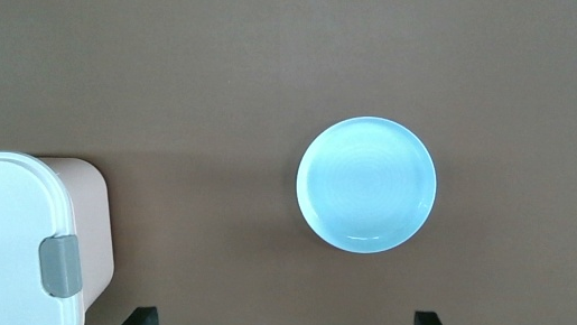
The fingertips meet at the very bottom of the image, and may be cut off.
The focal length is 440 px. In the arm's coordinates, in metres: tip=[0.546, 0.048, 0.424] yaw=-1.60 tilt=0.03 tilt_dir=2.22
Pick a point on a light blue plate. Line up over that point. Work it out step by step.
Light blue plate: pixel (366, 172)
Where the gripper would land: (314, 165)
Offset right in the image: about 0.070 m
Offset up in the image: about -0.010 m
Image right, in the arm's axes = (cos(yaw), sin(yaw)) = (cos(-1.60), sin(-1.60)) = (-0.029, -1.000)
Image up, in the arm's axes = (-sin(yaw), cos(yaw)) = (1.000, -0.029)
Move = offset right * image right + offset up * image up = 0.070 * (-0.029, -1.000) + (-0.010) * (1.000, -0.029) = (-0.012, -0.070) m
Goal = tip + move = (0.546, 0.048) + (-0.012, -0.070) = (0.534, -0.022) m
Length of the move = sqrt((-0.012)^2 + (-0.070)^2) = 0.071 m
Lined up before the move (within 0.02 m)? 0.071 >= 0.02, so no
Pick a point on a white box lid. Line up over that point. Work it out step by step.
White box lid: pixel (16, 217)
Where the gripper would land: (314, 165)
Offset right in the image: about -0.303 m
Offset up in the image: about -0.029 m
Image right, in the arm's axes = (cos(yaw), sin(yaw)) = (cos(-1.60), sin(-1.60)) = (-0.029, -1.000)
Image up, in the arm's axes = (-sin(yaw), cos(yaw)) = (1.000, -0.029)
Move = offset right * image right + offset up * image up = -0.303 * (-0.029, -1.000) + (-0.029) * (1.000, -0.029) = (-0.020, 0.304) m
Goal = tip + move = (0.546, 0.048) + (-0.020, 0.304) = (0.526, 0.352) m
Length of the move = sqrt((-0.020)^2 + 0.304^2) = 0.305 m
Lined up before the move (within 0.02 m)? 0.305 >= 0.02, so no
